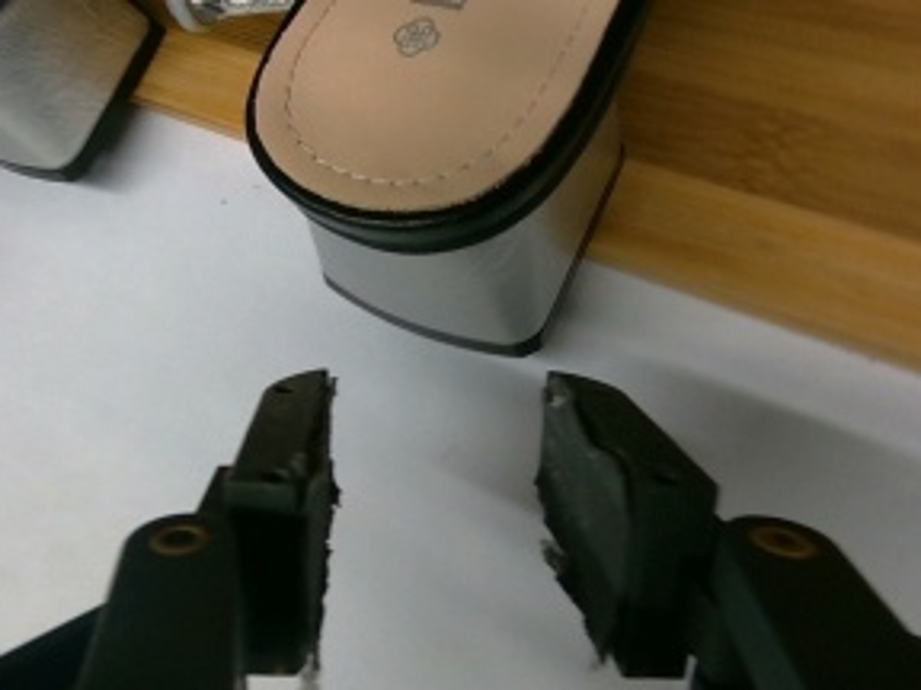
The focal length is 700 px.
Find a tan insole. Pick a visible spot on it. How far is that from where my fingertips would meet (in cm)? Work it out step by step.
Where the fingertips would meet: pixel (431, 423), depth ≈ 11.2 cm
Tan insole: pixel (417, 87), depth ≈ 10.6 cm
Ahead = object depth - fingertip depth = 10.6 - 11.2 = -0.6 cm
Right of the fingertips ≈ -0.3 cm
Down from the fingertips ≈ -5.2 cm
Straight-line distance = sqrt(ahead^2 + right^2 + down^2) = sqrt((-0.6)^2 + (-0.3)^2 + (-5.2)^2) = 5.2 cm
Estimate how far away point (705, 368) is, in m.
0.138
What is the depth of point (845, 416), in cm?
13.0
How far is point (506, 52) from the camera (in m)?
0.103
